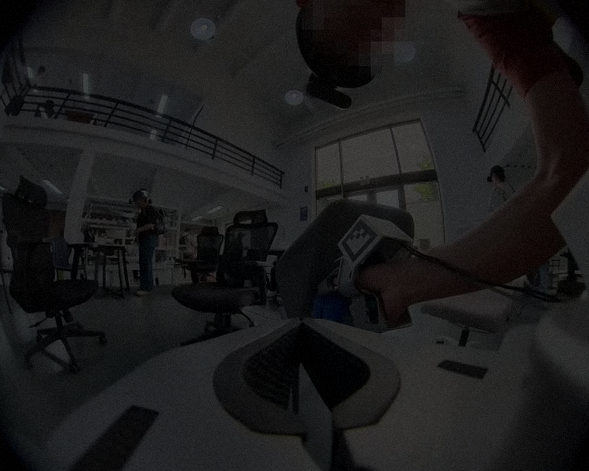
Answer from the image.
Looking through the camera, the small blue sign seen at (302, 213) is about 4.86 metres away.
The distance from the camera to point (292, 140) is 4.95 metres.
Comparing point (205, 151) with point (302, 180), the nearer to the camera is point (205, 151).
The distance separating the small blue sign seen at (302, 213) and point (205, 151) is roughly 3.24 metres.
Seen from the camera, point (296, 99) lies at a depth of 3.47 metres.
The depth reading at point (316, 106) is 4.21 metres.
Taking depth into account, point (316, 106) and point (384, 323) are 6.00 metres apart.
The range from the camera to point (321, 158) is 4.94 metres.
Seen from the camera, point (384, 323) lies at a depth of 0.17 metres.
